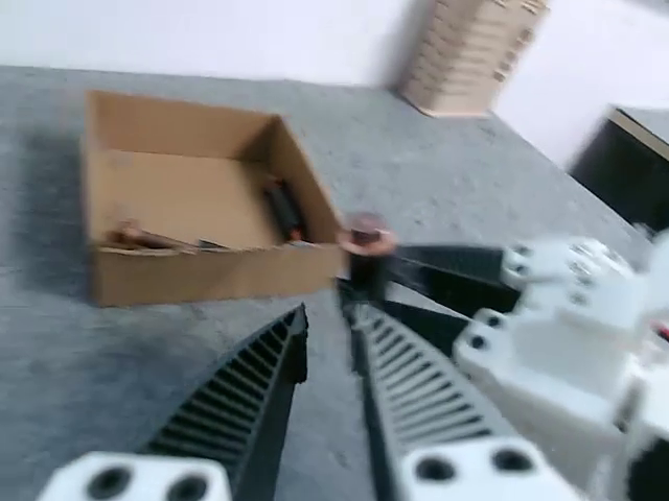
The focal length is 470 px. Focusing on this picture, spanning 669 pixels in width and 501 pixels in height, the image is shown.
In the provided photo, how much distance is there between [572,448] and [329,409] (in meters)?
0.16

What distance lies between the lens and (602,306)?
12.7 cm

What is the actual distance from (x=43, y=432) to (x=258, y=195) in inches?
8.99

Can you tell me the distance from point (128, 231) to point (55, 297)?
55 millimetres

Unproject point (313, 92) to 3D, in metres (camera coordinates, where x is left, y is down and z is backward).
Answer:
(0.026, -0.194, -0.577)

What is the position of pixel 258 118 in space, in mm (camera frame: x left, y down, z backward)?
(63, -110, -392)

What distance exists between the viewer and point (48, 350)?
23.9 centimetres

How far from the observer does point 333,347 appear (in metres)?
0.30

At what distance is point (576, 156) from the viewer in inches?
43.05

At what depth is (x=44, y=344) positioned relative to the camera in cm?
24.0

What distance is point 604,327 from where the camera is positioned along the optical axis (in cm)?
12.4

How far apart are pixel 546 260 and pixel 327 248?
155mm

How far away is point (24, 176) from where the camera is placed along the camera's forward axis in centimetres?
31.7

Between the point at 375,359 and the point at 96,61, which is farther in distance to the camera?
the point at 96,61

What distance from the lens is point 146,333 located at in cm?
26.5

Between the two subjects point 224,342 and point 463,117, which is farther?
point 463,117

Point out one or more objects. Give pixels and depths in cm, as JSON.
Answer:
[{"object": "box", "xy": [209, 273], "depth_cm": 27.6}]

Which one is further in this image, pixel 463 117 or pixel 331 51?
pixel 463 117
